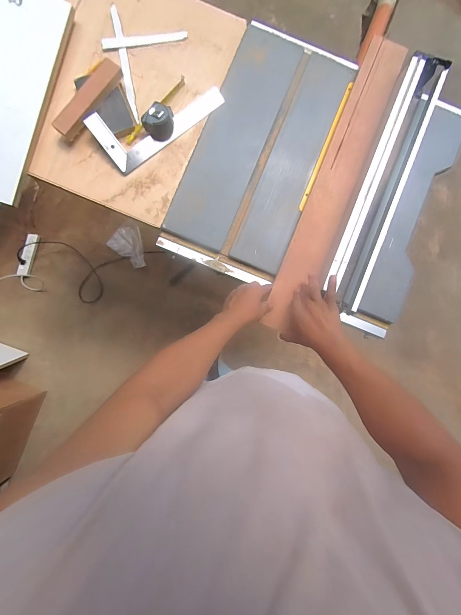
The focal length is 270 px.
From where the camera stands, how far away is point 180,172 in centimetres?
64.8

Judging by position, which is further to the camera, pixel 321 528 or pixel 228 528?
pixel 321 528

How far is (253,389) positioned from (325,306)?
252mm

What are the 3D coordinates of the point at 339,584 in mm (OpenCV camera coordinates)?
(67, 169, 164)

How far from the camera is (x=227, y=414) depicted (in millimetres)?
304

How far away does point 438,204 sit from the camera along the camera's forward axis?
151.1cm

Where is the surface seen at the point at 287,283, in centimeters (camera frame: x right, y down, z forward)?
(13.2, -5.7, 62.4)

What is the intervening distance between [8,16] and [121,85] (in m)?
0.276

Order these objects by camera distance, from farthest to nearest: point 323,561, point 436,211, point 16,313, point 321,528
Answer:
point 436,211 > point 16,313 > point 321,528 > point 323,561

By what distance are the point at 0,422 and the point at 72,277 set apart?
717 mm

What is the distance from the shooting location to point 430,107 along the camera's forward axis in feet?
1.966

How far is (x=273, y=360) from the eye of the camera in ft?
4.745

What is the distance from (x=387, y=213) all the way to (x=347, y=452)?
0.526 meters

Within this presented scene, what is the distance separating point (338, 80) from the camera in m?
0.659

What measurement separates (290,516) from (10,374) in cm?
151.1

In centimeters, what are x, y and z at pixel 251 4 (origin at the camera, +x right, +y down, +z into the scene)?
(12.6, -184.9, 163.7)

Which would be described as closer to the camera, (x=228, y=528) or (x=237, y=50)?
(x=228, y=528)

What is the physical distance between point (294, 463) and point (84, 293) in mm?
1472

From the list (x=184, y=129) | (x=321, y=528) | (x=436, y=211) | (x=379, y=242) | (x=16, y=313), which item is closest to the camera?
(x=321, y=528)

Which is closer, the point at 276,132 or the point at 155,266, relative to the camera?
the point at 276,132

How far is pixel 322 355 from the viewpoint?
1.705 feet

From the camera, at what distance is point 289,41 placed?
683 millimetres

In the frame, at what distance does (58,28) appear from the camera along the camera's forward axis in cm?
63.6
